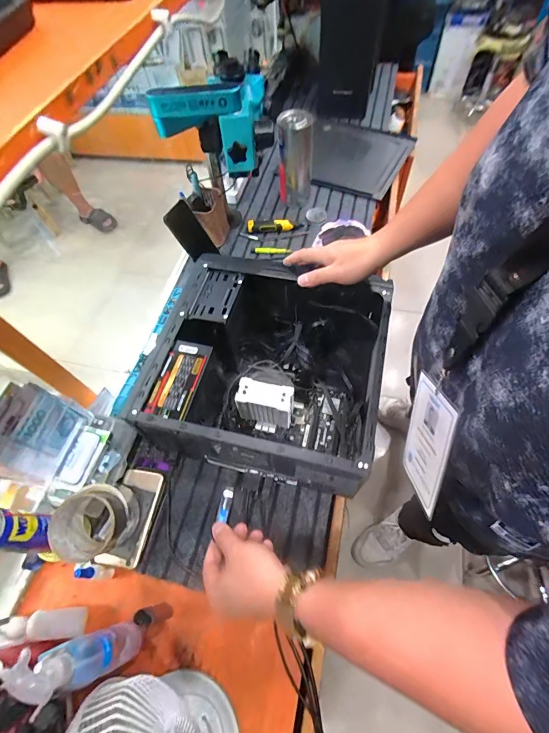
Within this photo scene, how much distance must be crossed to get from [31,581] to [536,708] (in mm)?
670

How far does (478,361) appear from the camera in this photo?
11.93 inches

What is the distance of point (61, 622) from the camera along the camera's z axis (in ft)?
1.655

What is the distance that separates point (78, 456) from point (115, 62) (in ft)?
1.685

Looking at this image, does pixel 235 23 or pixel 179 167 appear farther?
pixel 179 167

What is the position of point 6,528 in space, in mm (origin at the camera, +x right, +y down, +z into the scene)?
(-336, 203, 437)

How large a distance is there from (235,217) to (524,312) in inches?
33.59

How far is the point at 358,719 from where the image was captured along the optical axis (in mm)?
1146

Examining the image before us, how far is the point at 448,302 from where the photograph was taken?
35.4cm

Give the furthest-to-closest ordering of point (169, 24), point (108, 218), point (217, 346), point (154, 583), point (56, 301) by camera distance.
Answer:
point (108, 218) → point (56, 301) → point (217, 346) → point (154, 583) → point (169, 24)

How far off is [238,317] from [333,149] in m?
0.786

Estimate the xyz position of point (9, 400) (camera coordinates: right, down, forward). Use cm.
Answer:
(-35.3, 4.5, 46.4)

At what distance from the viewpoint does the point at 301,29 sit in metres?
1.237

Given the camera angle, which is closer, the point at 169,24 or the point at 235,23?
the point at 169,24

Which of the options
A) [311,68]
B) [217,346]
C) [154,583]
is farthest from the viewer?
[311,68]

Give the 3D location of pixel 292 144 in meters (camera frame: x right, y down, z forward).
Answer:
(0.044, -0.544, 0.856)

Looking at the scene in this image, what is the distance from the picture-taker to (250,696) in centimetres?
46.8

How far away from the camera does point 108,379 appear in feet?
6.218

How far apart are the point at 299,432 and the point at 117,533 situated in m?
0.316

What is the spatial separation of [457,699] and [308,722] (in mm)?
301

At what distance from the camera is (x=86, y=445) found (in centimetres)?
57.0

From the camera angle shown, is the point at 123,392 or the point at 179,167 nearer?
the point at 123,392

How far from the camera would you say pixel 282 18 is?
1228 mm
